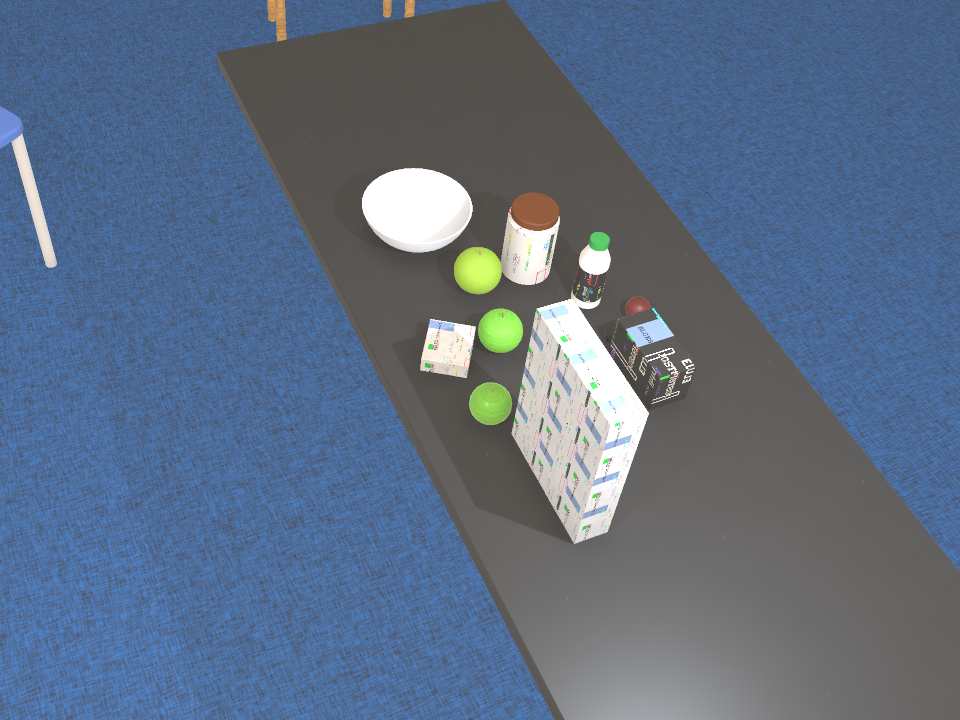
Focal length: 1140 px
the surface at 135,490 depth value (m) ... 2.56
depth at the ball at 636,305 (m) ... 1.79
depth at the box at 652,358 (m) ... 1.66
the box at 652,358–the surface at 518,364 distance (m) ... 0.21
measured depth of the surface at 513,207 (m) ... 1.76
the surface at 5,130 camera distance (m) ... 2.60
